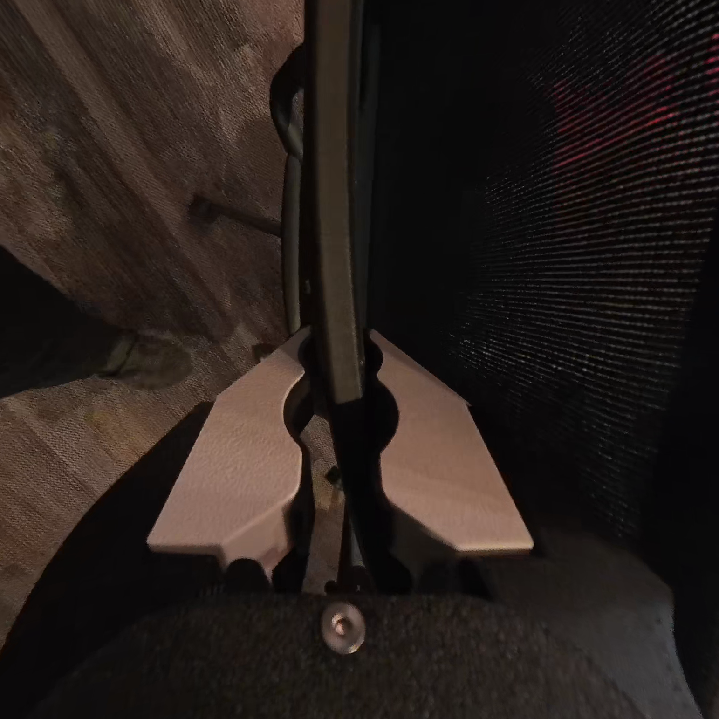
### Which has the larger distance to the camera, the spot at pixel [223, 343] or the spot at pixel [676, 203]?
The spot at pixel [223, 343]

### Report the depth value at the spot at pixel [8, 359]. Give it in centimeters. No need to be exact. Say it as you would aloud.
Thirty-five centimetres

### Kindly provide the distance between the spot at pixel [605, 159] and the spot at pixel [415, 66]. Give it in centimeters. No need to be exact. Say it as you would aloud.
Twelve centimetres

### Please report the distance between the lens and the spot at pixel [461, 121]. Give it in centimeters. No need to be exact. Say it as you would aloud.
Fifteen centimetres

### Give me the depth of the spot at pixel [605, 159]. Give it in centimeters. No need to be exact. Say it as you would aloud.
Ten centimetres

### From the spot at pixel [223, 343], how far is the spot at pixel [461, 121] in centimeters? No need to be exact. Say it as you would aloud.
Ninety centimetres

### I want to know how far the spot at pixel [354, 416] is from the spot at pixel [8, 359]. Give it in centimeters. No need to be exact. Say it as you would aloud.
Forty-two centimetres

